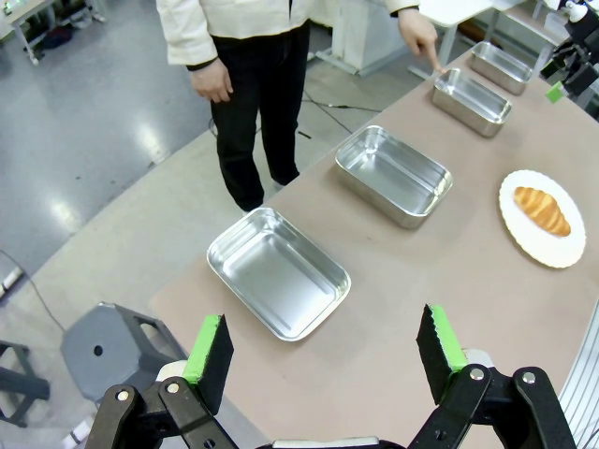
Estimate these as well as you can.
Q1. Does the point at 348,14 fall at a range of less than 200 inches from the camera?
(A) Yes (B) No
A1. (A)

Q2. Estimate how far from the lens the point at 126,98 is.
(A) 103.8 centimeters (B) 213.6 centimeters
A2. (B)

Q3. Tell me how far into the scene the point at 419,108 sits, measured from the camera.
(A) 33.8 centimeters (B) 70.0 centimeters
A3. (B)

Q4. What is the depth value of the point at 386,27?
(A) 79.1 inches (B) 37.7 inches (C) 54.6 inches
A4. (A)

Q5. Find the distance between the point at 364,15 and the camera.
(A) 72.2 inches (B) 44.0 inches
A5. (A)

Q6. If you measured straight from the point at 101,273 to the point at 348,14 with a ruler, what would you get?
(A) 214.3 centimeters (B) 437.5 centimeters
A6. (A)

